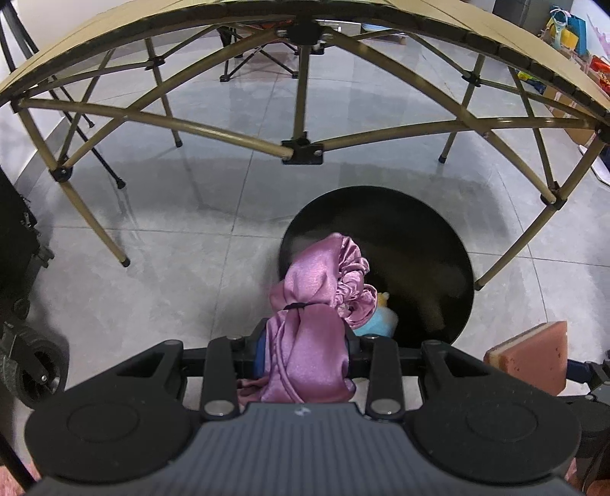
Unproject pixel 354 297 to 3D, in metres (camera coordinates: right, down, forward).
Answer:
(0.028, 0.024, 0.158)

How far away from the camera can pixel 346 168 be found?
739mm

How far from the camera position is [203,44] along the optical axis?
52.14 inches

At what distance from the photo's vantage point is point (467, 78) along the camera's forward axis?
1.679 ft

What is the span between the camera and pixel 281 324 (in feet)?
0.40

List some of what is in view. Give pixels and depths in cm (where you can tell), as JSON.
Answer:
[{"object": "folding chair", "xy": [272, 59]}, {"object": "round black bin", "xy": [419, 237], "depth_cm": 35.5}, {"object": "pink satin cloth", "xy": [317, 305], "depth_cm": 13.2}, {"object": "black wheeled cart", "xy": [34, 363]}]

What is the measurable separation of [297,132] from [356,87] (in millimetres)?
880

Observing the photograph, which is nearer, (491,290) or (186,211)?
(491,290)

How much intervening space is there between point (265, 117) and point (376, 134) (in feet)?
2.25

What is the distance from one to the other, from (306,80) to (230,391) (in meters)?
0.39

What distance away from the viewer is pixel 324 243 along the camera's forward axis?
16.3cm

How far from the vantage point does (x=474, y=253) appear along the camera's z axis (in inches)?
24.19

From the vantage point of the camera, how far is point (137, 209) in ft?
2.17

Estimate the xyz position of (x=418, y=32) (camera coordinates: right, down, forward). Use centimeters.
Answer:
(7.4, -14.4, 13.1)

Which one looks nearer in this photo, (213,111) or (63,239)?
(63,239)

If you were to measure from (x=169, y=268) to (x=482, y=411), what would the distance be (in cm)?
62.7

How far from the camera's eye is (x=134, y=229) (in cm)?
63.0
